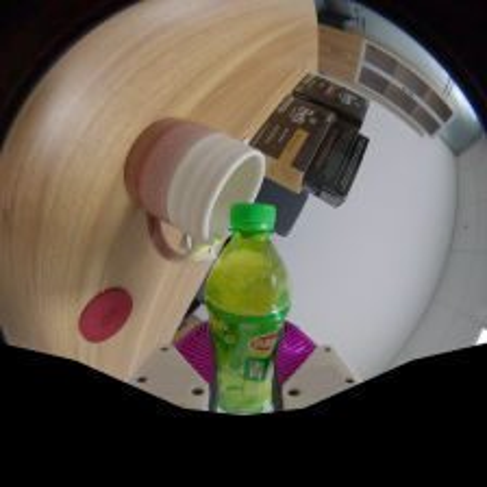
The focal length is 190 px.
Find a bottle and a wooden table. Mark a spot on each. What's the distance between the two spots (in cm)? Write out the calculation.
Bottle: pixel (251, 305), depth ≈ 9.1 cm
Wooden table: pixel (131, 109), depth ≈ 8.4 cm
Gap across the image ≈ 14.4 cm
Depth gap = 9.1 - 8.4 = 0.7 cm
Total distance = √(gap across the image² + depth gap²) = √(14.4² + 0.7²) = 14.4 cm
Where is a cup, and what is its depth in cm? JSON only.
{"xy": [203, 179], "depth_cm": 9.5}
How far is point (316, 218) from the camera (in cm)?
146.5
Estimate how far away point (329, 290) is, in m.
1.42
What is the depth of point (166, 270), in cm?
25.5
